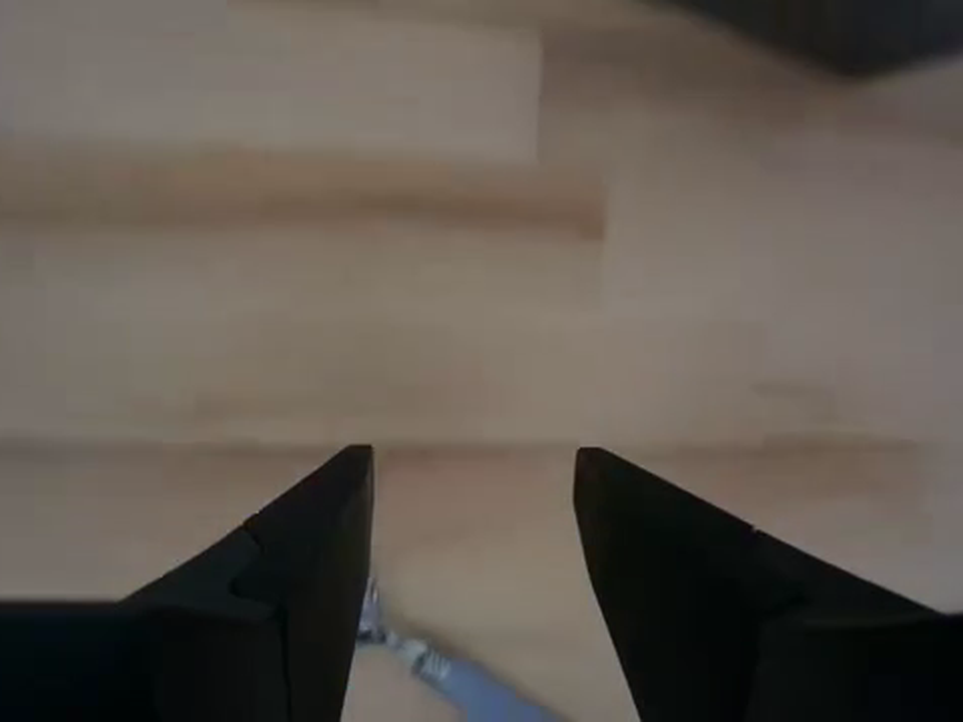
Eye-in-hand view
**Question:** Test item: indicate whether the spoon at (424, 664) is located left or right of the gripper.
**Answer:** Left

**Question:** Should the arm shift up or down, in the image from its camera, to be aimed at the spoon at (424, 664)?
**Answer:** Down

**Question:** How far should the end effector advance along its axis to be level with the spoon at (424, 664) in inches?
**Answer:** 3.2 inches

